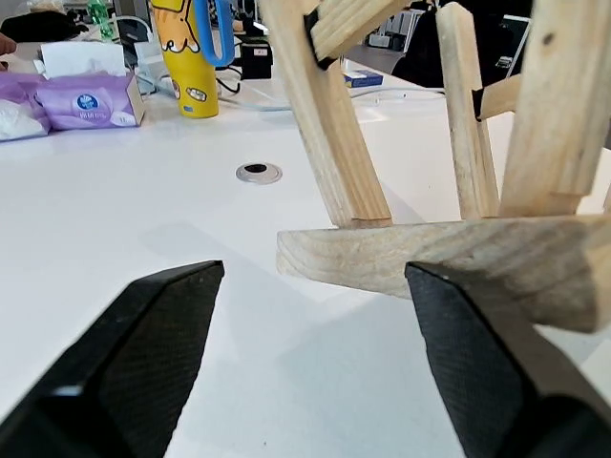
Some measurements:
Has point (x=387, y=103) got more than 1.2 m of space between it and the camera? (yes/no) no
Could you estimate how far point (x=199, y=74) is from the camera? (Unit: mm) It's roughly 473 mm from the lens.
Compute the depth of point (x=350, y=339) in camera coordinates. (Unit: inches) Roughly 8.0 in.
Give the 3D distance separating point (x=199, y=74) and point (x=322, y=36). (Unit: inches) Somewhere around 17.3 in.
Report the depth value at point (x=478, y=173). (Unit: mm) About 189 mm.
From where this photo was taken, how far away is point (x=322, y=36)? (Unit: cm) I'd estimate 12.5 cm.
